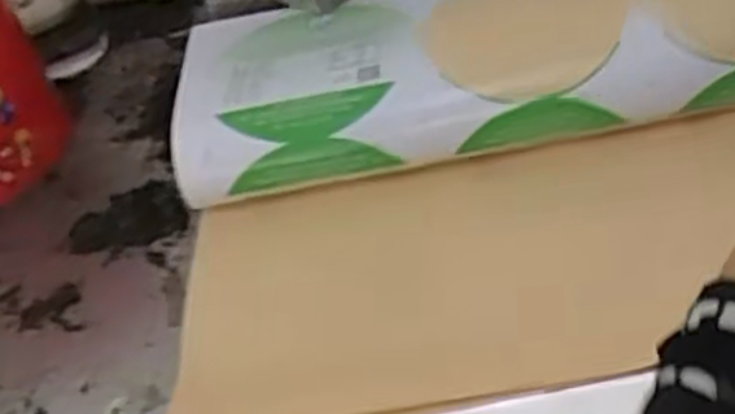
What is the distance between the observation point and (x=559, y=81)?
68.8 cm

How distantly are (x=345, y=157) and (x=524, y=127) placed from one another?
127 mm

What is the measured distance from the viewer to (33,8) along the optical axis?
0.849 meters

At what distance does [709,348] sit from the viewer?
13.69 inches

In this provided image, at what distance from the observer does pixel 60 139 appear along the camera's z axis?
32.48 inches

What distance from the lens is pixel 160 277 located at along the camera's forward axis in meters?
0.708

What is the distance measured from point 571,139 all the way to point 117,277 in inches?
12.94

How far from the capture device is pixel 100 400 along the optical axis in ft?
2.115

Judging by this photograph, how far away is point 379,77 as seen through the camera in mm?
692

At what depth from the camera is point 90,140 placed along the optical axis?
2.748 ft

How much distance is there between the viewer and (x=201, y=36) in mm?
792

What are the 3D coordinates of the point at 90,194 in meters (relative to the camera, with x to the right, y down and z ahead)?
(-0.206, -0.013, 0.802)

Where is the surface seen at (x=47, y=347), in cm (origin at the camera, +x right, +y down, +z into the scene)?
(-19.9, 8.7, 68.4)

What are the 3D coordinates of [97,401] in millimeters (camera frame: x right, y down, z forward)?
(-158, 116, 645)

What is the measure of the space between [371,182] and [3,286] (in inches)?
10.22
